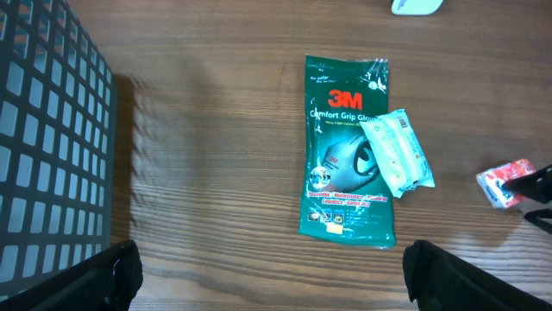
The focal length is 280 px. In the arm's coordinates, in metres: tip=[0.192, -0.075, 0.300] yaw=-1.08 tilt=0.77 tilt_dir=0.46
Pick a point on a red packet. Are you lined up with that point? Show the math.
Red packet: pixel (495, 176)
Going straight down, the gripper lands at: (268, 249)
Offset right in the image ≈ 0.330 m
Offset up in the image ≈ 0.105 m
Image right, in the arm's axes = (cos(yaw), sin(yaw)) = (cos(-1.08), sin(-1.08)) = (0.471, -0.882)
Image up, in the arm's axes = (-sin(yaw), cos(yaw)) = (0.882, 0.471)
Move = offset right * image right + offset up * image up = 0.330 * (0.471, -0.882) + 0.105 * (0.882, 0.471) = (0.248, -0.242) m
New position = tip + move = (0.192, -0.075) + (0.248, -0.242) = (0.440, -0.317) m
Length of the move = sqrt(0.248^2 + (-0.242)^2) = 0.347 m
Lined up (within 0.02 m)? 0.347 >= 0.02, so no
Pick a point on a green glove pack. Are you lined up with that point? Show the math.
Green glove pack: pixel (346, 197)
Going straight down, the gripper lands at: (268, 249)
Offset right in the image ≈ 0.109 m
Offset up in the image ≈ 0.073 m
Image right, in the arm's axes = (cos(yaw), sin(yaw)) = (cos(-1.08), sin(-1.08)) = (0.471, -0.882)
Image up, in the arm's axes = (-sin(yaw), cos(yaw)) = (0.882, 0.471)
Move = offset right * image right + offset up * image up = 0.109 * (0.471, -0.882) + 0.073 * (0.882, 0.471) = (0.116, -0.062) m
New position = tip + move = (0.192, -0.075) + (0.116, -0.062) = (0.308, -0.137) m
Length of the move = sqrt(0.116^2 + (-0.062)^2) = 0.132 m
Lined up (within 0.02 m)? 0.132 >= 0.02, so no
